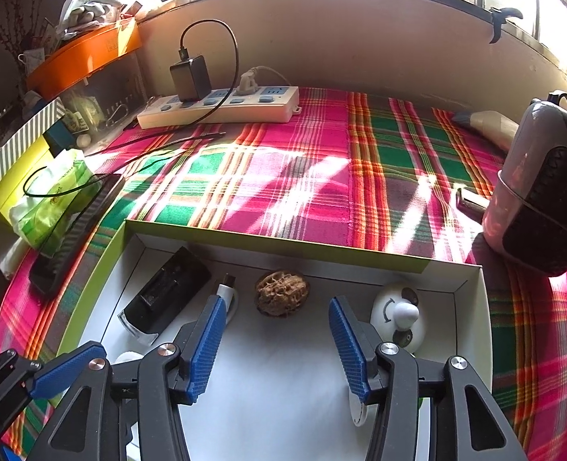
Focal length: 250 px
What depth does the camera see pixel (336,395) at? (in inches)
It's roughly 4.3 inches from the lens.
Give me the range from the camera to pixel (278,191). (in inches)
Maybe 8.1 inches.
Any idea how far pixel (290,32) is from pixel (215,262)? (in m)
Around 0.395 meters, point to point.
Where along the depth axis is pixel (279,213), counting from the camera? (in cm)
Close to 19.1 centimeters.
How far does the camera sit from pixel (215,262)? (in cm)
I'd say 16.2 centimeters.
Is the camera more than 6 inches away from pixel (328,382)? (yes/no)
No
